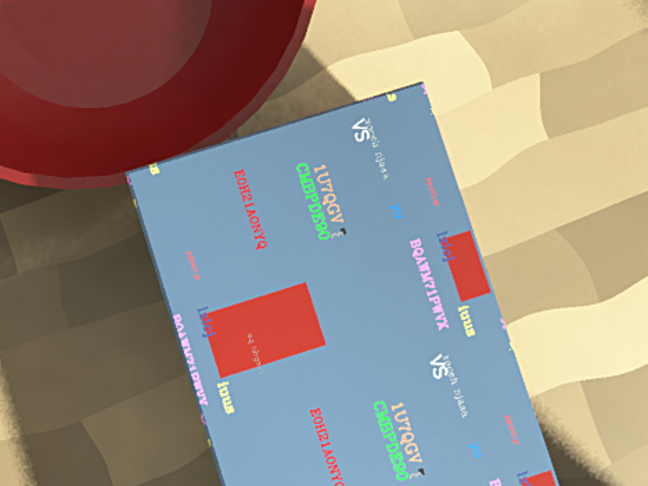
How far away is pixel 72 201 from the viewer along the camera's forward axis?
534 mm

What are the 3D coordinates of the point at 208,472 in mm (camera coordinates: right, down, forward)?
(-31, 62, 524)

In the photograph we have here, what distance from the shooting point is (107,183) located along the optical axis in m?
0.492

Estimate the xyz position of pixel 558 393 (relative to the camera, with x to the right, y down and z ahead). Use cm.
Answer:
(6.4, 4.1, 53.0)

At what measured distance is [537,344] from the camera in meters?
0.532

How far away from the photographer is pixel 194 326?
1.478 feet

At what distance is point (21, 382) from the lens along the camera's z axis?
1.726 ft

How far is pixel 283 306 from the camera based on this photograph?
1.482 feet

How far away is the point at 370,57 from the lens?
1.780 feet

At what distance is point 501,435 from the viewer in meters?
0.449

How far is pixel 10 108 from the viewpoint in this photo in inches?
20.78
